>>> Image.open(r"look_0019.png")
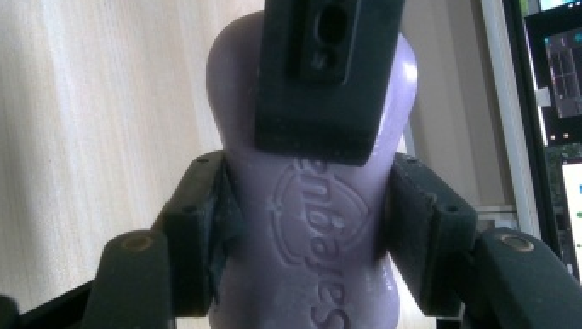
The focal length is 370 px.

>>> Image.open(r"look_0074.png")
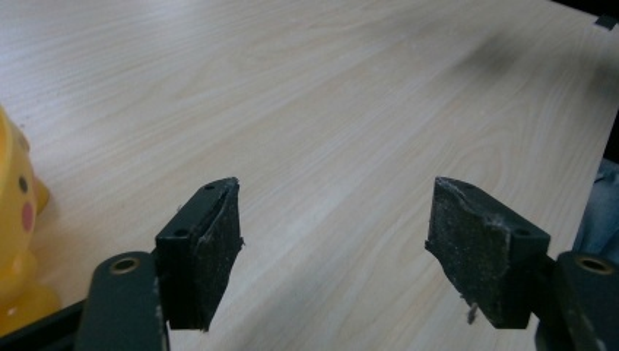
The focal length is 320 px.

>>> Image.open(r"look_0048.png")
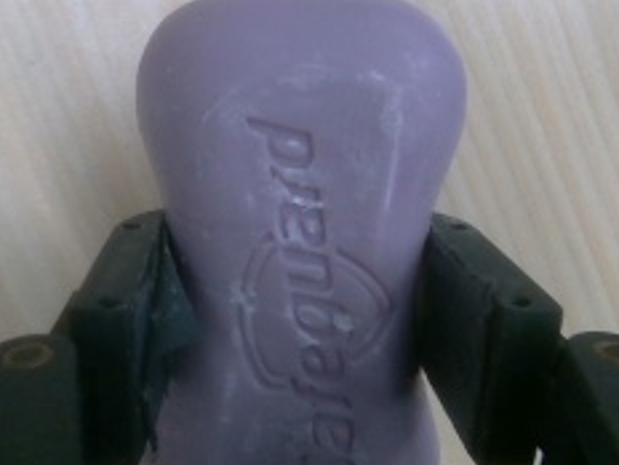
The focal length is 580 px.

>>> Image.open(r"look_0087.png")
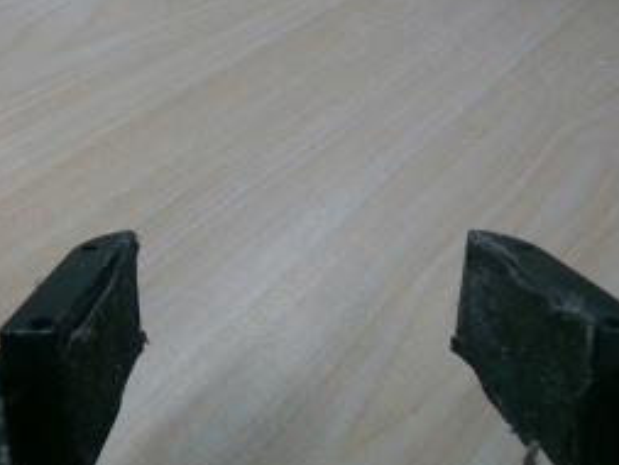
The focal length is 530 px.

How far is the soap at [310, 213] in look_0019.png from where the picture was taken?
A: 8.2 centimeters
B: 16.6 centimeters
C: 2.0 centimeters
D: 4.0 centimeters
A
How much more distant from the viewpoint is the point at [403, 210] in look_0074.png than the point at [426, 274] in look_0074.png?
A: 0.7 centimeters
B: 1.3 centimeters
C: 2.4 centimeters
C
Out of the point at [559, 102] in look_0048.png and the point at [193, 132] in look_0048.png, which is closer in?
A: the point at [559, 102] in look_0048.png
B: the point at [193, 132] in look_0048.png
B
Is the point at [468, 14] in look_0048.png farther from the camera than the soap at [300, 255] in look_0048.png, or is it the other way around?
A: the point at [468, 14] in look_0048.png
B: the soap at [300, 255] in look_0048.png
A
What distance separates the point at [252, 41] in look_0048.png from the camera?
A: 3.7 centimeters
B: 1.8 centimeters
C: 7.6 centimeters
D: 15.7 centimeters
C
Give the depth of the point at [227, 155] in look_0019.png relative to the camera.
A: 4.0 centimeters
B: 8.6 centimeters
B
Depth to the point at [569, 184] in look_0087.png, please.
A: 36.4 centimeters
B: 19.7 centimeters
B
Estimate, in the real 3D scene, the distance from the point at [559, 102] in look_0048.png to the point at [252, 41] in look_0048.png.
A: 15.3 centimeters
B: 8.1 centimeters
A
